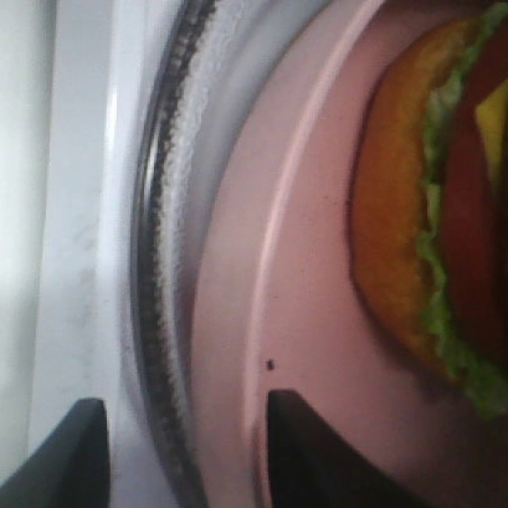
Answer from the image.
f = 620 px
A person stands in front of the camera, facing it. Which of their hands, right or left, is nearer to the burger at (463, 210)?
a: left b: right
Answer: a
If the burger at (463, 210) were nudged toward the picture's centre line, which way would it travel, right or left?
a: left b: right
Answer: a
